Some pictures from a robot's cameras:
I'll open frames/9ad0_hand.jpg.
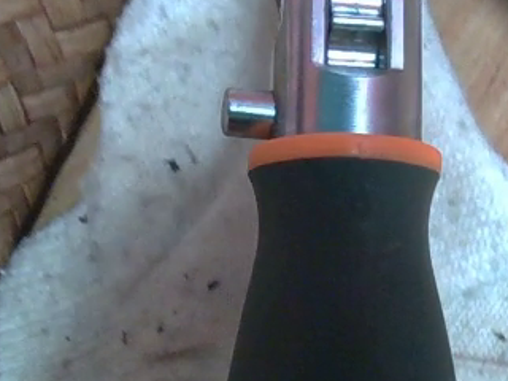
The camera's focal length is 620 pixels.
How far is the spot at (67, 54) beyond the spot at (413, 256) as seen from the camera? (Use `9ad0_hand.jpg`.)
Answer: 9.2 cm
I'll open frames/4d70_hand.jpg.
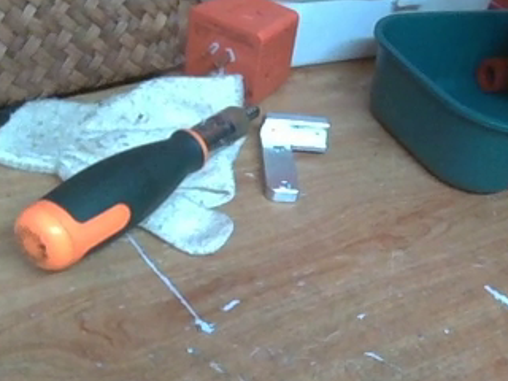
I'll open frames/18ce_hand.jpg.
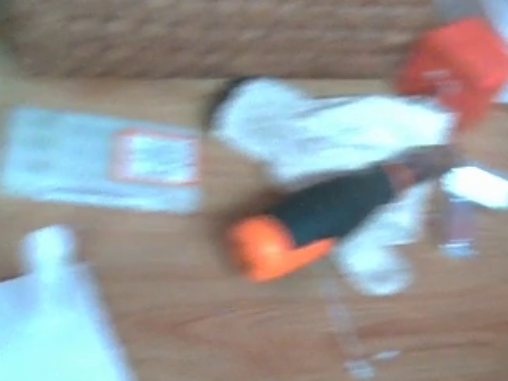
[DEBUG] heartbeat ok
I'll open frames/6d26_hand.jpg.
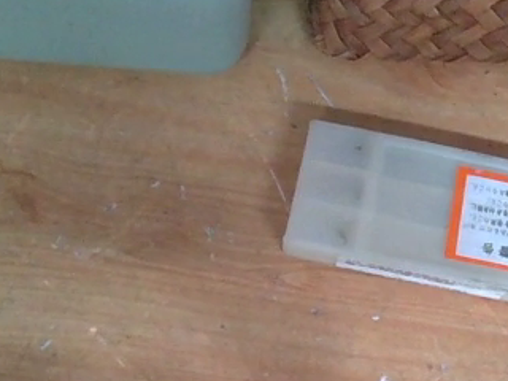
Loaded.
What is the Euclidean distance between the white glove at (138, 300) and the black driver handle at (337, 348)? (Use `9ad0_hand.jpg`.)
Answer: 8.3 cm
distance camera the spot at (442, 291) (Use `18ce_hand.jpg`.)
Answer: 36.6 cm
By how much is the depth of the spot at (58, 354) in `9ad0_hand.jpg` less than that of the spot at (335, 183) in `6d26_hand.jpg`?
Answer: 5.5 cm
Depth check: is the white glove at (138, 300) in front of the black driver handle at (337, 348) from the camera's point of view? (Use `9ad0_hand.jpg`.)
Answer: no
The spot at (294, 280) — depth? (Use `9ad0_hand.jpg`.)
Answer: 7.4 cm
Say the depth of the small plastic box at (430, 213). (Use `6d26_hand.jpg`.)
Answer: 20.8 cm
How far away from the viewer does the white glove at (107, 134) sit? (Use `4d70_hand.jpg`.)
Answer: 39.3 cm
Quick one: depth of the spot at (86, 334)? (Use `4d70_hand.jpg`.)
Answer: 29.3 cm
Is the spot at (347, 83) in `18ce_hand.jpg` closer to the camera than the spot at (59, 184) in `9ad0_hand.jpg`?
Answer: no
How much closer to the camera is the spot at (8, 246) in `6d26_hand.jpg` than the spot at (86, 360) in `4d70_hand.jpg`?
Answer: 5.3 cm
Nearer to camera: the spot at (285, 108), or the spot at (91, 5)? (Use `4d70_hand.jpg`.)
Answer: the spot at (91, 5)
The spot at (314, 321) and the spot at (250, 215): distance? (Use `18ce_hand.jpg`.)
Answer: 7.4 cm
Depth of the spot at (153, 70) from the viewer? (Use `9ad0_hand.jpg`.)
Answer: 14.0 cm
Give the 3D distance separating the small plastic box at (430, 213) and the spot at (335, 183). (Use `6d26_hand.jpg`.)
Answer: 3.5 cm
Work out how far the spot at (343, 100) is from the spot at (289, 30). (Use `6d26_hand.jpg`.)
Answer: 3.7 cm
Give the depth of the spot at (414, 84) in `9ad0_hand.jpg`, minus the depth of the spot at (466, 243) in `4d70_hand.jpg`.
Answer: -29.3 cm
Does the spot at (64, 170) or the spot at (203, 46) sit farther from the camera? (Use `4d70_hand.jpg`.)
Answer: the spot at (203, 46)
